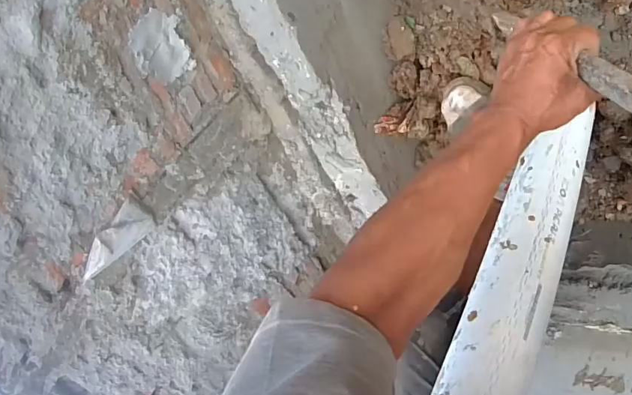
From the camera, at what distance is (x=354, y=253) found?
0.33 meters

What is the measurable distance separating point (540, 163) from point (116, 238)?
885mm

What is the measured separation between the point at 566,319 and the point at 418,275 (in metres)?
0.64

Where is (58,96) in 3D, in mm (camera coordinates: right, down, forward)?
(-569, -179, 864)

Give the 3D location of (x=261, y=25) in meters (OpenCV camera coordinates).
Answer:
(-0.094, -0.258, 0.680)

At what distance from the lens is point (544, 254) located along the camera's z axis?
44.1 cm

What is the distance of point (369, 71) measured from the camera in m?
0.75

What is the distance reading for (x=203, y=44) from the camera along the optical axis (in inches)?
44.31

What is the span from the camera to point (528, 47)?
33.4 centimetres

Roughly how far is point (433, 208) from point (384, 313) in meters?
0.08

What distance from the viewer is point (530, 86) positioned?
32.8cm

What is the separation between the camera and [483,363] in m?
0.39

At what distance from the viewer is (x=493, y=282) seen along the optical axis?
44.1cm

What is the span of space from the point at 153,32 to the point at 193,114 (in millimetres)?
226

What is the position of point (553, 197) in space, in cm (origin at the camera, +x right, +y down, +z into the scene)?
(26.7, 0.4, 47.7)

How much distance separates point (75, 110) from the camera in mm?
896

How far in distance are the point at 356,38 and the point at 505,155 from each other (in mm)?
460
